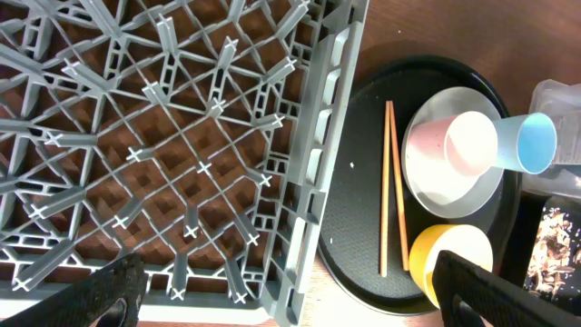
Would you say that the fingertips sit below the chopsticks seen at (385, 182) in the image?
Yes.
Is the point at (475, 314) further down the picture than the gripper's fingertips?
Yes.
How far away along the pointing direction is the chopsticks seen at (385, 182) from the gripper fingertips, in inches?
Around 11.0 in.
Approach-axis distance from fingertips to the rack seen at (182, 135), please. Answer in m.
Around 0.225 m.
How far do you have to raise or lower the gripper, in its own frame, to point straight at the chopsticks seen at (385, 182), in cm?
Down: 12.5 cm.
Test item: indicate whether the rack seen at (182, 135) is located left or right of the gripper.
Left.
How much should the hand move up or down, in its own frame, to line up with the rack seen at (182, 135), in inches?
Down: 1.5 in.
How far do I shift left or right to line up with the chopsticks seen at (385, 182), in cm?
Right: 12.8 cm.
